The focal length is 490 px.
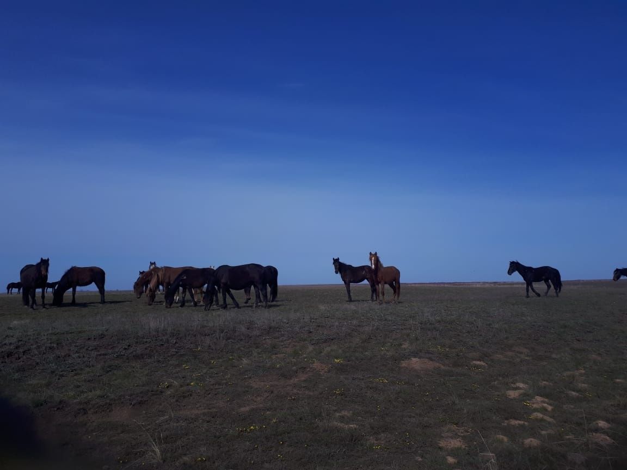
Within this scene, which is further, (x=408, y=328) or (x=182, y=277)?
(x=182, y=277)

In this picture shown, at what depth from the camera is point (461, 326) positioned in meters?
17.0

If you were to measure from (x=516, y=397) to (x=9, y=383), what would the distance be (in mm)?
10787

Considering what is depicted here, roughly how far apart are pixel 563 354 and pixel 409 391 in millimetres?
6450

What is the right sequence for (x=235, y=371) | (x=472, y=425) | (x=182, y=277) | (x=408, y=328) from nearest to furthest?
1. (x=472, y=425)
2. (x=235, y=371)
3. (x=408, y=328)
4. (x=182, y=277)

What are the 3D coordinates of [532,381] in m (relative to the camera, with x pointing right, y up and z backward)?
(5.30, -3.54, -11.91)

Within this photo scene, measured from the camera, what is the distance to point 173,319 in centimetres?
1705

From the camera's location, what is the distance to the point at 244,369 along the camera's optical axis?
11.6m

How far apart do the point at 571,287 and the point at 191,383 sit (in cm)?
4737

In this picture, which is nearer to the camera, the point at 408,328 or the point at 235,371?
the point at 235,371

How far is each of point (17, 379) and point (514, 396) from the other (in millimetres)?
10734

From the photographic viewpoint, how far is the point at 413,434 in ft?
28.9

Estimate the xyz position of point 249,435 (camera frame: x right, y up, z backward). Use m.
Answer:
(-1.11, -3.45, -8.45)

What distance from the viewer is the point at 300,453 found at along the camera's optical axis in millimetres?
7980

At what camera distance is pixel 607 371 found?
13164mm

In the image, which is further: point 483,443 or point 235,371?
point 235,371

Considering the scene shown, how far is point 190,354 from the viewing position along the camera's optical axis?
12438 millimetres

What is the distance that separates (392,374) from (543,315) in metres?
12.2

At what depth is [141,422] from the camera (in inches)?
346

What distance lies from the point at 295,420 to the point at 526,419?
4.64 meters

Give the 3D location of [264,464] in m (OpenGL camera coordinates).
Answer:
(-0.77, -3.57, -7.64)

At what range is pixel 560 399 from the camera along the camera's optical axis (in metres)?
11.0

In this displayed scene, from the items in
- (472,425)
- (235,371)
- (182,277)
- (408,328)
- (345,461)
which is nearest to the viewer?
(345,461)
